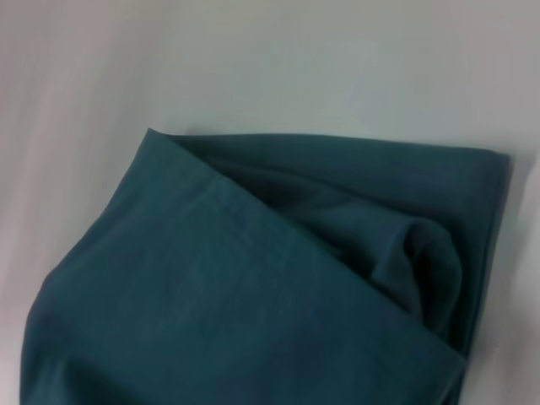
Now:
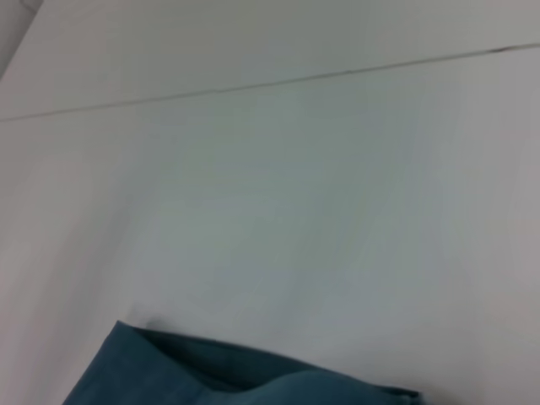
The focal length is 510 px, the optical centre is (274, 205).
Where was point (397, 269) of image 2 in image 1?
[428, 33]
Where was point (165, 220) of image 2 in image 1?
[192, 36]
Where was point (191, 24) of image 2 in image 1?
out of view
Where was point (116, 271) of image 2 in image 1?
[152, 94]
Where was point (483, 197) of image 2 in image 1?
out of view
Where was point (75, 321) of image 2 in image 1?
[121, 145]
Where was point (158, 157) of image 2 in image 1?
out of view
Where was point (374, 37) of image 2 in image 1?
out of view
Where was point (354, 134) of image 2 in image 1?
out of view
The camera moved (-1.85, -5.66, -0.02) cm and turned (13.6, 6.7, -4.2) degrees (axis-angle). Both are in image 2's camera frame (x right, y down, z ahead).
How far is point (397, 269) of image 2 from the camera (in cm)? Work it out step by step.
In image 1: (428, 33)
Lens distortion: small
Corrected for the turn = (428, 33) rotated by (-13.6, -6.7, 4.2) degrees = (366, 172)
Parallax in y = 172 - 269 = -97 px
Pixels from centre = 172 - 205 = -33 px
Depth = (focal length · move down - pixels from centre · move ahead) / parallax = (510 · (-5.66) - (-33) · (-0.02)) / (-97) = (-2886.6 - 0.66) / (-97) = -2887.26 / (-97) = 29.8 cm
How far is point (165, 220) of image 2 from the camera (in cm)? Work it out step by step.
In image 1: (192, 36)
Lens distortion: small
Corrected for the turn = (192, 36) rotated by (-13.6, -6.7, 4.2) degrees = (143, 153)
Parallax in y = 153 - 220 = -67 px
Pixels from centre = 153 - 205 = -52 px
Depth = (focal length · move down - pixels from centre · move ahead) / parallax = (510 · (-5.66) - (-52) · (-0.02)) / (-67) = (-2886.6 - 1.04) / (-67) = -2887.64 / (-67) = 43.1 cm
